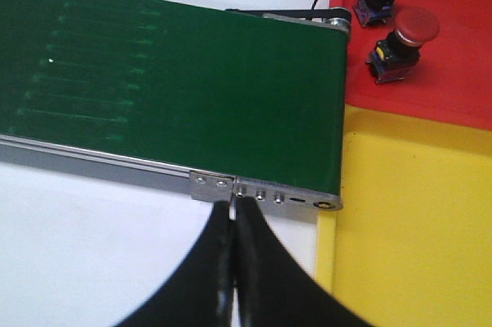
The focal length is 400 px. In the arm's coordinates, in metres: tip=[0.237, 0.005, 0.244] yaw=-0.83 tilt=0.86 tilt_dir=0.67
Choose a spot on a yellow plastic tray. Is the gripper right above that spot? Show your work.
Yellow plastic tray: at (408, 249)
Going straight down, the gripper lands at: (220, 302)
Error right in the picture ≈ 0.158 m
Error up in the picture ≈ 0.040 m
Picture right, in the arm's axes = (cos(yaw), sin(yaw)) = (cos(-0.83), sin(-0.83)) = (0.675, -0.738)
Picture up, in the arm's axes = (-sin(yaw), cos(yaw)) = (0.738, 0.675)
Move = error right × picture right + error up × picture up = 0.158 × (0.675, -0.738) + 0.040 × (0.738, 0.675) = (0.136, -0.090) m
New position = tip + move = (0.237, 0.005) + (0.136, -0.090) = (0.373, -0.085) m
Distance to move = √(0.136² + (-0.090)²) = 0.163 m
Lined up (within 0.02 m)? 0.163 ≥ 0.02, so no
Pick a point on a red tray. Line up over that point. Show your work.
Red tray: at (450, 88)
Going straight down, the gripper lands at: (220, 302)
Error right in the picture ≈ 0.235 m
Error up in the picture ≈ 0.198 m
Picture right, in the arm's axes = (cos(yaw), sin(yaw)) = (cos(-0.83), sin(-0.83)) = (0.675, -0.738)
Picture up, in the arm's axes = (-sin(yaw), cos(yaw)) = (0.738, 0.675)
Move = error right × picture right + error up × picture up = 0.235 × (0.675, -0.738) + 0.198 × (0.738, 0.675) = (0.305, -0.040) m
New position = tip + move = (0.237, 0.005) + (0.305, -0.040) = (0.542, -0.035) m
Distance to move = √(0.305² + (-0.040)²) = 0.308 m
Lined up already (within 0.02 m)? 0.308 ≥ 0.02, so no
